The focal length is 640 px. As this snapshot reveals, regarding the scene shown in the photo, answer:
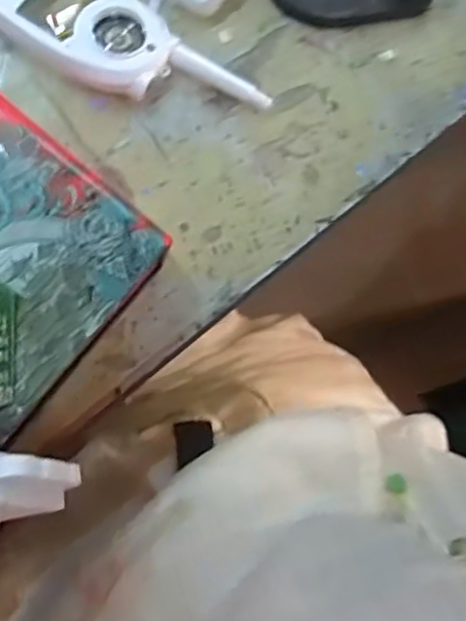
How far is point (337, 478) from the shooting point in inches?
14.19

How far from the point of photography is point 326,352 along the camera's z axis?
1.669 ft

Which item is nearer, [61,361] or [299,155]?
[61,361]

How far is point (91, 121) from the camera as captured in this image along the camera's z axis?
323mm

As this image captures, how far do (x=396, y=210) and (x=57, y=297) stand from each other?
1.02 meters

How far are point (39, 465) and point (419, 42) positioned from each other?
29.3 centimetres

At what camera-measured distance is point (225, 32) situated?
33.4 centimetres

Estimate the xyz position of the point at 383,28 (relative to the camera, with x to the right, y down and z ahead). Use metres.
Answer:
(0.086, -0.159, 0.349)

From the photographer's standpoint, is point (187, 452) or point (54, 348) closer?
point (54, 348)

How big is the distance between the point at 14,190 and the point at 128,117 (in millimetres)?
119

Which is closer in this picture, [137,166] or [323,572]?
[323,572]

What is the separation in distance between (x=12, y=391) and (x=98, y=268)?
0.05m

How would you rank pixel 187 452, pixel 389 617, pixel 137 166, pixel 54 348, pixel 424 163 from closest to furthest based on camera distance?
pixel 54 348 < pixel 389 617 < pixel 137 166 < pixel 187 452 < pixel 424 163

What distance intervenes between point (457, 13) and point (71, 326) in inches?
11.30

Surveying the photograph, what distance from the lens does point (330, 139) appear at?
0.34m

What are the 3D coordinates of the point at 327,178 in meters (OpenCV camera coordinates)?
(0.050, -0.071, 0.342)

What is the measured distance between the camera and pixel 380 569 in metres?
0.28

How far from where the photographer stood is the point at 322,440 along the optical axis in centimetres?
36.4

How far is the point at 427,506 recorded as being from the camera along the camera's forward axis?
1.172 feet

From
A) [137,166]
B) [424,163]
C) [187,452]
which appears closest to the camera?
[137,166]

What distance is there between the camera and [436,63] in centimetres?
35.1

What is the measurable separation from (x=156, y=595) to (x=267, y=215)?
0.18 m

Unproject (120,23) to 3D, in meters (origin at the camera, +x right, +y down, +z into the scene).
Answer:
(-0.059, -0.151, 0.310)
